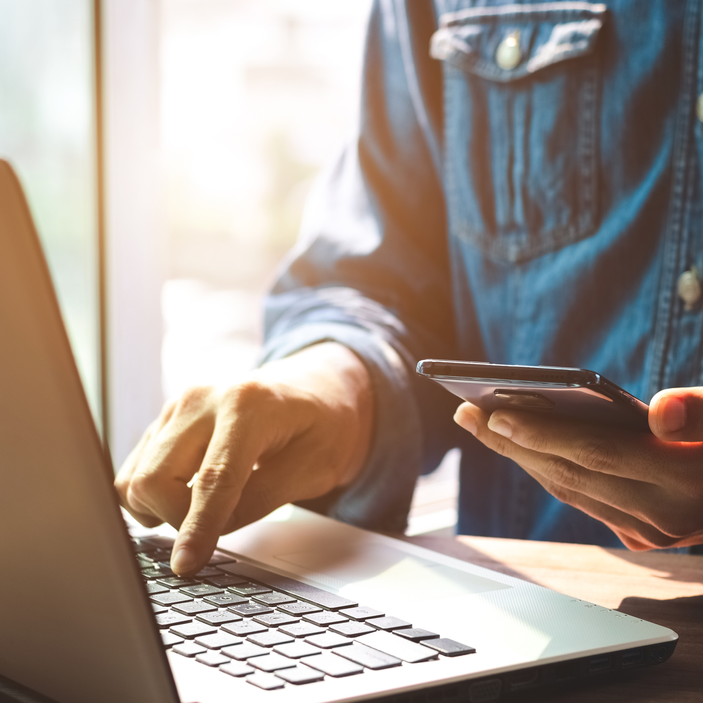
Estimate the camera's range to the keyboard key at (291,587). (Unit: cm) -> around 72.3 centimeters
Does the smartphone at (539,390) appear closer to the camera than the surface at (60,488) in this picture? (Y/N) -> N
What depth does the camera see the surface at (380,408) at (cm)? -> around 101.5 centimeters
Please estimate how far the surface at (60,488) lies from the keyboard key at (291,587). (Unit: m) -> around 0.222 meters
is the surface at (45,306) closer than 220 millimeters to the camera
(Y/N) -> N
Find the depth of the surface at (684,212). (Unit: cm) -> around 104.6 centimeters
